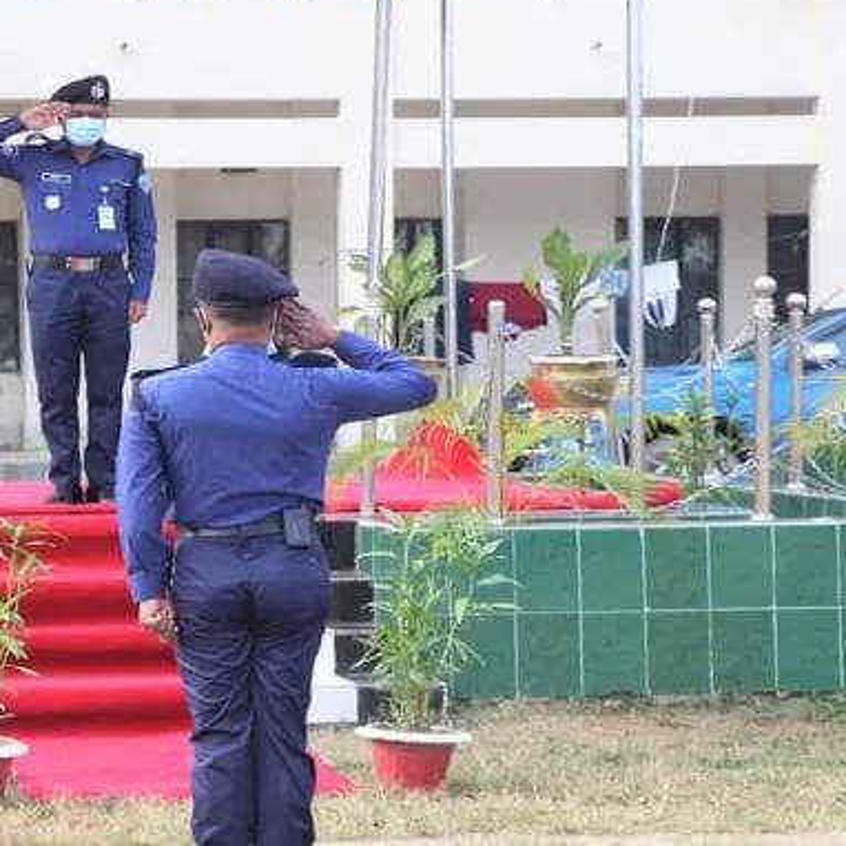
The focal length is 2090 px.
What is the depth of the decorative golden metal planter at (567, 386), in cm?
898.4
